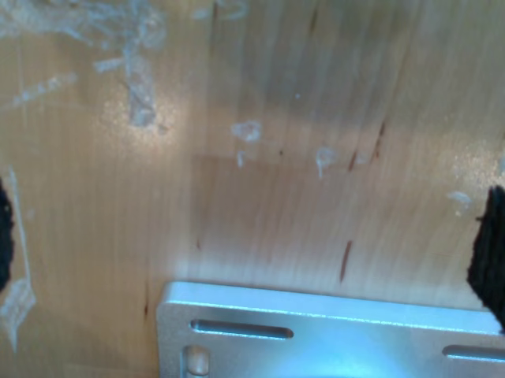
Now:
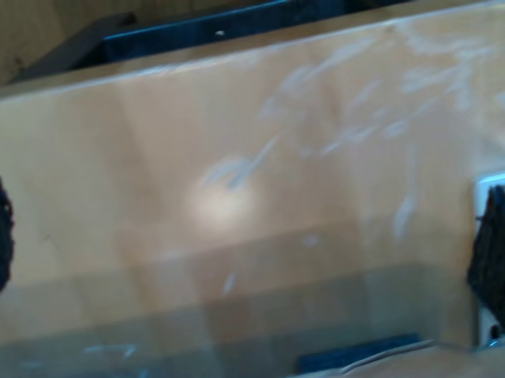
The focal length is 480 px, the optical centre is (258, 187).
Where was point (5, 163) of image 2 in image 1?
out of view
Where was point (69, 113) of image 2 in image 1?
out of view
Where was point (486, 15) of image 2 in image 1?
out of view
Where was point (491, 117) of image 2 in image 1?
[208, 174]
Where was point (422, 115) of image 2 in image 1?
[44, 117]
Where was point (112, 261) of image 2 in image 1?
out of view
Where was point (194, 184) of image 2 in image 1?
out of view
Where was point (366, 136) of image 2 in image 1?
out of view
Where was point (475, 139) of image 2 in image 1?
[170, 207]
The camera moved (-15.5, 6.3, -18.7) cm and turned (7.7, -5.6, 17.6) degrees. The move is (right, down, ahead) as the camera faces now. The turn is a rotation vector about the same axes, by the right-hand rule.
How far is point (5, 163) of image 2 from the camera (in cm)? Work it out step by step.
Match in image 1: out of view, so can't triangulate
Estimated depth: about 33.3 cm
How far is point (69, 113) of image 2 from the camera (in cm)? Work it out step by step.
Match in image 1: out of view, so can't triangulate
Estimated depth: about 31.7 cm
